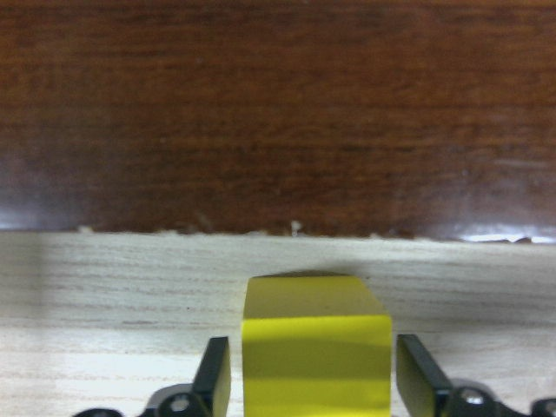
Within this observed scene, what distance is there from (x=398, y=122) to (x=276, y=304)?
0.082 meters

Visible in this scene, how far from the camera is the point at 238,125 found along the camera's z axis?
0.290 ft

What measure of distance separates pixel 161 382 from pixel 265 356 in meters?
0.077

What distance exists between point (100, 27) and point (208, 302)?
124 mm

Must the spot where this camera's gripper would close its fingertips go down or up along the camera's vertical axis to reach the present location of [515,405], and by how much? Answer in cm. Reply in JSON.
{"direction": "down", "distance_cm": 3.6}

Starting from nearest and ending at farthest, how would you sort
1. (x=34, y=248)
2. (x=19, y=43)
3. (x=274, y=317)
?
(x=19, y=43) → (x=274, y=317) → (x=34, y=248)

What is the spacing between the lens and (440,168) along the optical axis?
0.298 ft

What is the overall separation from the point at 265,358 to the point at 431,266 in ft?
0.304

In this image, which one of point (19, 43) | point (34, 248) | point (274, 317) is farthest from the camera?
point (34, 248)

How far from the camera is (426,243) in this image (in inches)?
7.15

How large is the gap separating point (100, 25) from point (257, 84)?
36 mm

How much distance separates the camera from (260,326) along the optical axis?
131 mm

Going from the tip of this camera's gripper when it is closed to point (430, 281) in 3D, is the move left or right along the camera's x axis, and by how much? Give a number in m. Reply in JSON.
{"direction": "right", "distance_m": 0.056}

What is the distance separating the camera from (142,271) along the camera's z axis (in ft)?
0.582

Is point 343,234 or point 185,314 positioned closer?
point 343,234

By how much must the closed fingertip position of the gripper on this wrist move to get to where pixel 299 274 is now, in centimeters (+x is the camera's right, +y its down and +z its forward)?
(-0.4, -2.8, 2.0)

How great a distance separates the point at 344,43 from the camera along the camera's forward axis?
0.290ft

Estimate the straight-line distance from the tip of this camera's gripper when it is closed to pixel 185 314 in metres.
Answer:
0.059

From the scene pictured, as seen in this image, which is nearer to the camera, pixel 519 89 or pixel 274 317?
pixel 519 89

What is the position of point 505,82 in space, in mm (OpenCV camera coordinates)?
(50, -28, 90)

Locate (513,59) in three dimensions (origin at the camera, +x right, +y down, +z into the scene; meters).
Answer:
(0.052, -0.033, 0.090)

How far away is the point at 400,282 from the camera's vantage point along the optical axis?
0.601ft

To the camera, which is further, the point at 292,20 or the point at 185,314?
the point at 185,314

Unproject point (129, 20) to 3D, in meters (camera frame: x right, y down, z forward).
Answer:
(-0.033, -0.040, 0.086)

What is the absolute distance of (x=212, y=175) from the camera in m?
0.089

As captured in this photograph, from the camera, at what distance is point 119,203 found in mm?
88

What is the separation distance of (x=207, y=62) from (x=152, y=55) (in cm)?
1.2
